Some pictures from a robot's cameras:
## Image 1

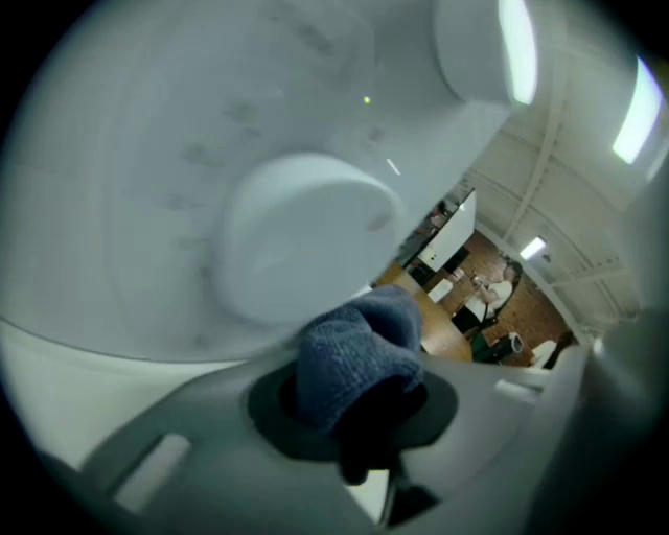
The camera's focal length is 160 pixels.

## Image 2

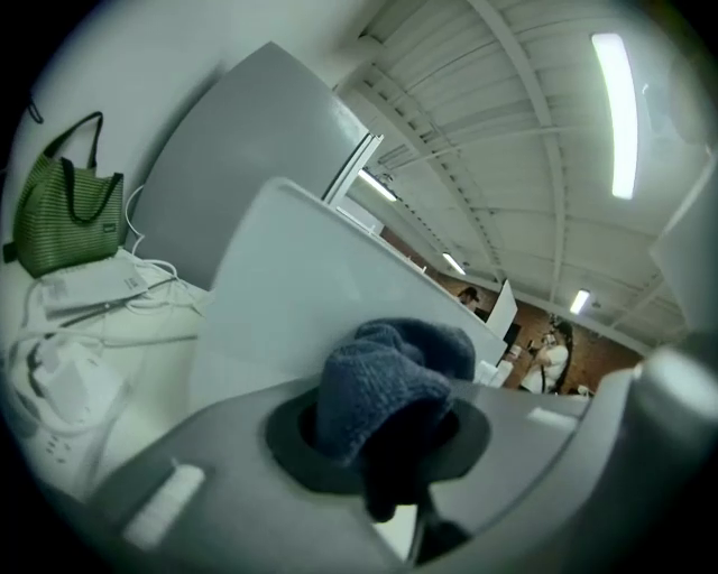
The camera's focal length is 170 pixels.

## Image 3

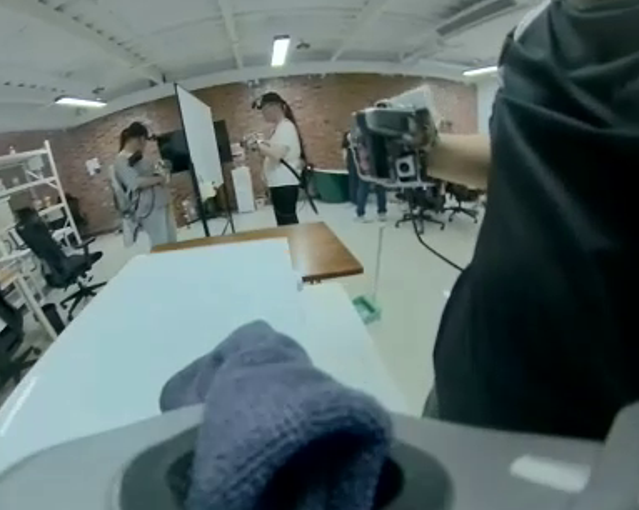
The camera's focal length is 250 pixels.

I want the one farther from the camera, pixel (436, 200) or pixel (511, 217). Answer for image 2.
pixel (436, 200)
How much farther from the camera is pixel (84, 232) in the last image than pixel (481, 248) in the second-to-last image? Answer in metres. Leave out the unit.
0.60
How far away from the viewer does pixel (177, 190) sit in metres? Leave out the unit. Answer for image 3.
4.01
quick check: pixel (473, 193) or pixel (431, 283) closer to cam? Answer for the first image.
pixel (473, 193)
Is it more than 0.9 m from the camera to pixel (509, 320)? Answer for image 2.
yes
